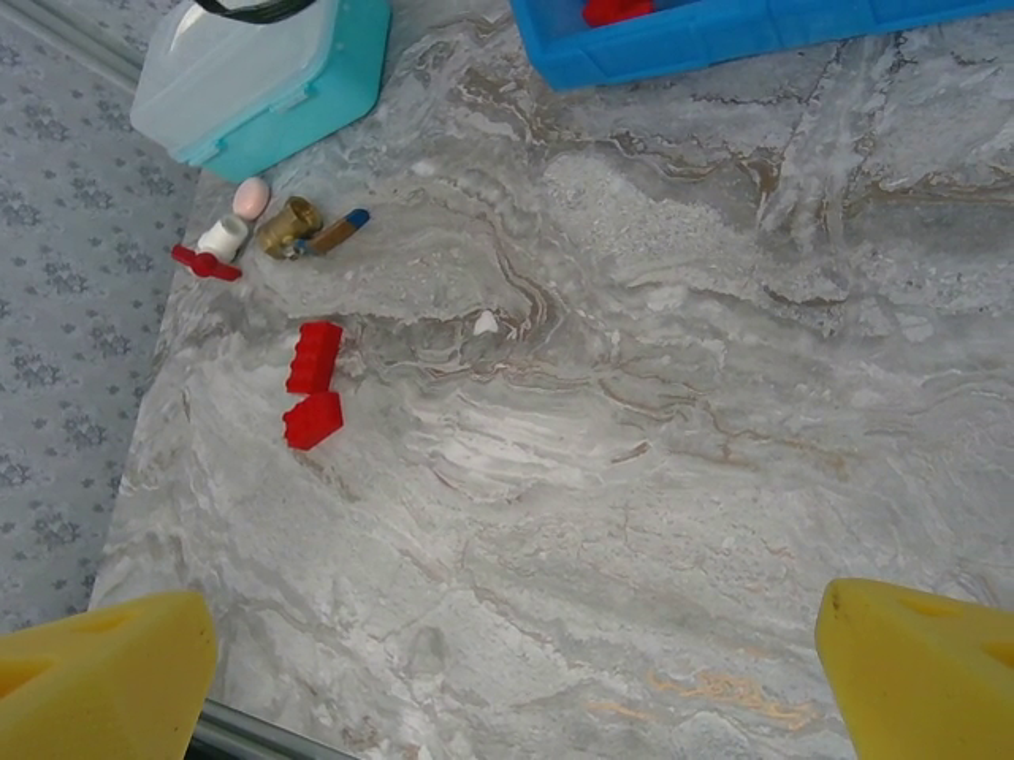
Q: Which vertical line of a 3x3 composition grid lies closer to the long red brick at (316, 355): right or left?
A: Left
Q: If the left and right halves of the photo were swapped, would the brass fitting end up in the right half?
A: Yes
Q: Is the horizontal gap from the pale blue lidded box at (262, 79) to the right edge bigger than half the image width?
A: Yes
Q: Which of the brass fitting or the short red brick at (314, 420) has the larger y coordinate if y increases upward in the image?
A: The brass fitting
Q: Suppose the picture is drawn on a screen starting at its bottom row. Which shows up first, the short red brick at (314, 420) or the brass fitting?
A: The short red brick
